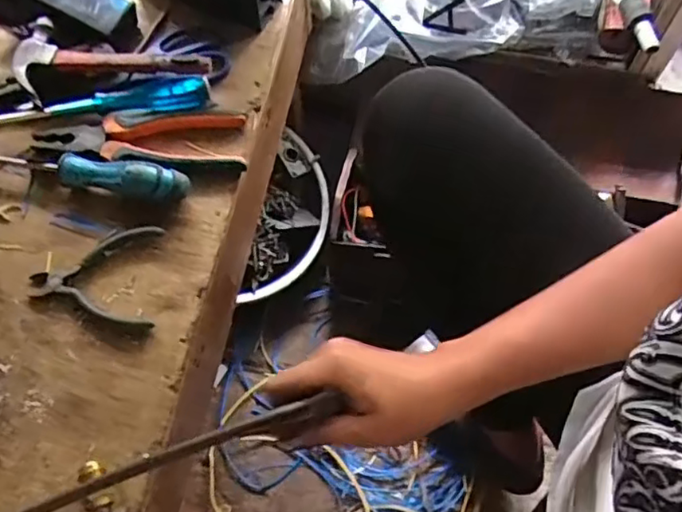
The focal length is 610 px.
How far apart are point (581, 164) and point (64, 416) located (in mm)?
734

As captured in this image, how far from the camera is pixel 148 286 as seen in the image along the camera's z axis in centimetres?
50.7

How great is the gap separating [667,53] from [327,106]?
20.09 inches

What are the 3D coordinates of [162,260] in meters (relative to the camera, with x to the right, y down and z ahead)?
(-0.151, 0.004, 0.518)

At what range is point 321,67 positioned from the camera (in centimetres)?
80.4

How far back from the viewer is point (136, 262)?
51.6 cm

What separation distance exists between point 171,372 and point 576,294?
0.305 m

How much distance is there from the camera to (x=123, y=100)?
1.871ft

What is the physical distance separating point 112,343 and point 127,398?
0.049 meters

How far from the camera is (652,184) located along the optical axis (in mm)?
872

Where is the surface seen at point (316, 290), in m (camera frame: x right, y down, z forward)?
(-0.034, 0.049, 0.851)

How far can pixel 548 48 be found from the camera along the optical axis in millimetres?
816

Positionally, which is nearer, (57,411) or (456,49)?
(57,411)

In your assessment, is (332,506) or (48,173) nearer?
(48,173)

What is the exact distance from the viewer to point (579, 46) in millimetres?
823

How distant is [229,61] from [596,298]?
419 millimetres

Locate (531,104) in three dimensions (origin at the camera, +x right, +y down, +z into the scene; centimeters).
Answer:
(26.0, -20.7, 82.6)

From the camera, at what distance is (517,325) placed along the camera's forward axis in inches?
15.88

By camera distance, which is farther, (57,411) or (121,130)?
(121,130)

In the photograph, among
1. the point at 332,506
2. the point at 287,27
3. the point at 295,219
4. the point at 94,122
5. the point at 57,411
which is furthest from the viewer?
the point at 295,219

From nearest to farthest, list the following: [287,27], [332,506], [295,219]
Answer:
[287,27] < [332,506] < [295,219]

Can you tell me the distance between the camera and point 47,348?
0.480m

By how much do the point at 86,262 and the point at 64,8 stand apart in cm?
25.7
